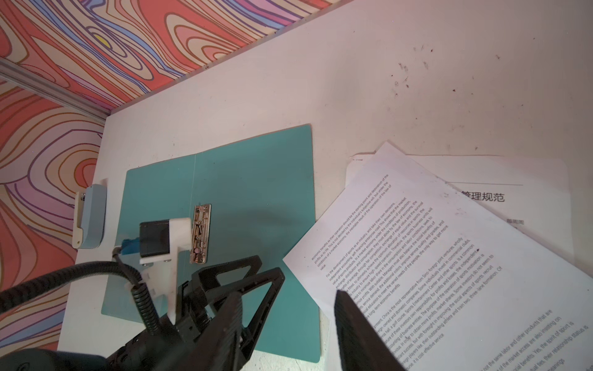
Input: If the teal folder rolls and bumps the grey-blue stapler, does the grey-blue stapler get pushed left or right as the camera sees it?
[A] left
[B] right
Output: [A]
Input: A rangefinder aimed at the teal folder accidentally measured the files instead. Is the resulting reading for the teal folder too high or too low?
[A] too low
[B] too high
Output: [A]
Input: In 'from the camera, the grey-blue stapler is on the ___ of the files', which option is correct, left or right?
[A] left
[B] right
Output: [A]
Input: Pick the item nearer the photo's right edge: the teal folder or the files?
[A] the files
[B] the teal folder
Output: [A]
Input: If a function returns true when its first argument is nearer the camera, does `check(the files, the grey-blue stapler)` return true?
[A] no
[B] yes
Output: [B]
